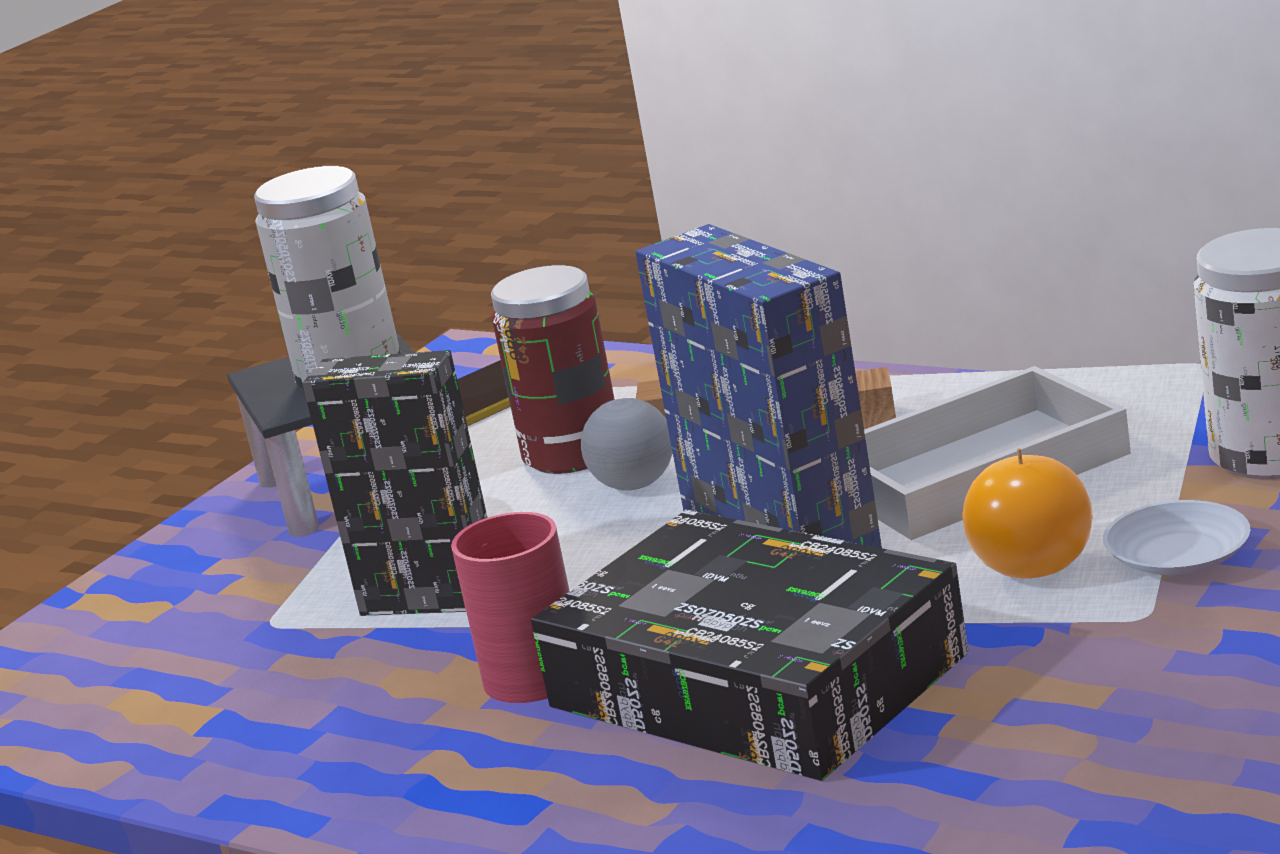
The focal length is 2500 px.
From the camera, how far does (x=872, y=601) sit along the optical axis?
1.456 meters

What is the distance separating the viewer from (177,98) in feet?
20.098

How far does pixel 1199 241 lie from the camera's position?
7.041ft

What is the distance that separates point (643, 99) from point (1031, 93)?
1.341 ft

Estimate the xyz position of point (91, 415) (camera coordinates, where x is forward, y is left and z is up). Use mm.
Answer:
(4233, 930, 20)

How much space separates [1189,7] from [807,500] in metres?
0.696

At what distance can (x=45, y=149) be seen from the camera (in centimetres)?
589.9

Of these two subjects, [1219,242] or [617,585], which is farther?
[1219,242]

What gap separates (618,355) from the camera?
2.052m

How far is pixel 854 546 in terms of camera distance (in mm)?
1524

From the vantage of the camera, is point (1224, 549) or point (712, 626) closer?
point (712, 626)

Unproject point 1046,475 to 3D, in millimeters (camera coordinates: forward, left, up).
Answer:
(1549, -252, -30)

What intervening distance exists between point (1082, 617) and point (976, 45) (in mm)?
797

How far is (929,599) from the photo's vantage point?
1.466 m

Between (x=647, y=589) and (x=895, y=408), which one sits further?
(x=895, y=408)

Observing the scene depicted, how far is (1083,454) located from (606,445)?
1.093 feet

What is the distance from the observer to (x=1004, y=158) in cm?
221.5
